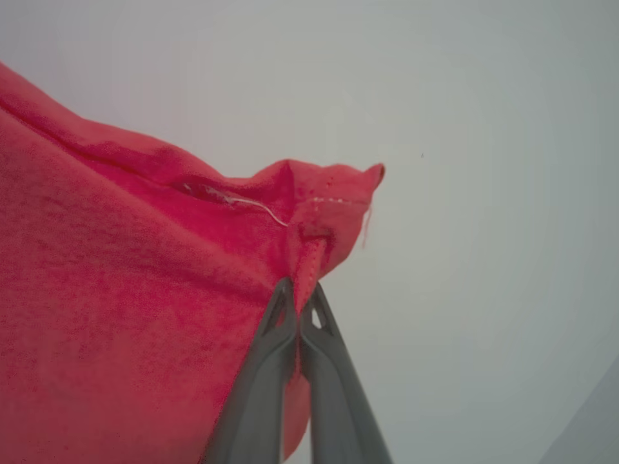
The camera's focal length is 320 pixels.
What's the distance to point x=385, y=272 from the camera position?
Point x=385, y=272 is at a depth of 11.8 in.
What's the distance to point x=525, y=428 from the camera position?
Point x=525, y=428 is at a depth of 12.4 in.
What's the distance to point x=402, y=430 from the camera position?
Point x=402, y=430 is at a depth of 11.8 in.
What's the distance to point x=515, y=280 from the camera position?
Point x=515, y=280 is at a depth of 12.2 in.
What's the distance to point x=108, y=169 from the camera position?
Point x=108, y=169 is at a depth of 6.3 in.
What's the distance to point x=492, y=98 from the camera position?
Point x=492, y=98 is at a depth of 11.0 in.
